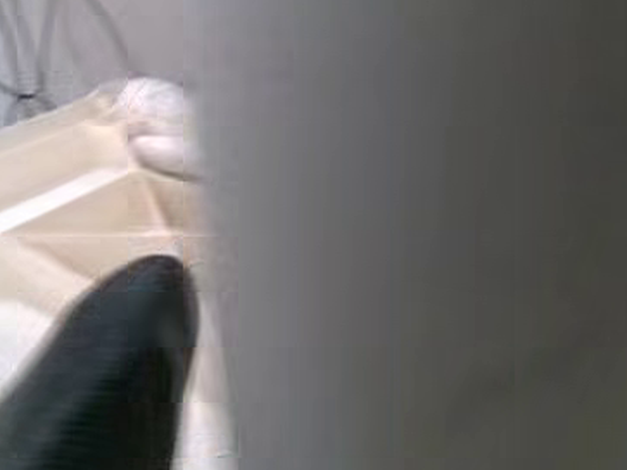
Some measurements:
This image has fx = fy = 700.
camera range gap the spot at pixel (170, 199) over the spot at pixel (339, 88):
0.37 metres
camera range gap the spot at pixel (147, 178) over the spot at pixel (63, 360):
0.37 metres
camera range gap the spot at pixel (166, 462) over the spot at pixel (436, 239):
0.02 metres
the spot at pixel (140, 330) depth from viewpoint:
0.08 metres
straight-line distance the spot at pixel (147, 178) to the spot at pixel (166, 462):
0.38 metres
